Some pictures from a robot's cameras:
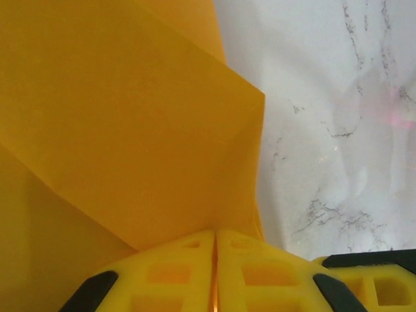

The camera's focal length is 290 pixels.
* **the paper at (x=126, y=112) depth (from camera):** 3 in
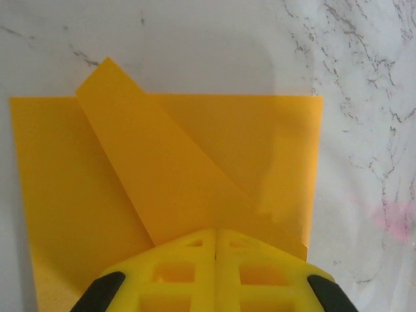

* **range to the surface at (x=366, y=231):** 6 in
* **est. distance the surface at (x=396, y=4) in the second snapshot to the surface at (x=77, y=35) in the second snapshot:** 5 in
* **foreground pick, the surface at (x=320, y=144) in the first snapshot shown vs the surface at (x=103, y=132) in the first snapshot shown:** the surface at (x=103, y=132) in the first snapshot shown
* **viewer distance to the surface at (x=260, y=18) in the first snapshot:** 4 in
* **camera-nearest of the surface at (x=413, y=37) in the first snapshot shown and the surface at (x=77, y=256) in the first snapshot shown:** the surface at (x=77, y=256) in the first snapshot shown
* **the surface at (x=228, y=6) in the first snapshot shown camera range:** 3 in
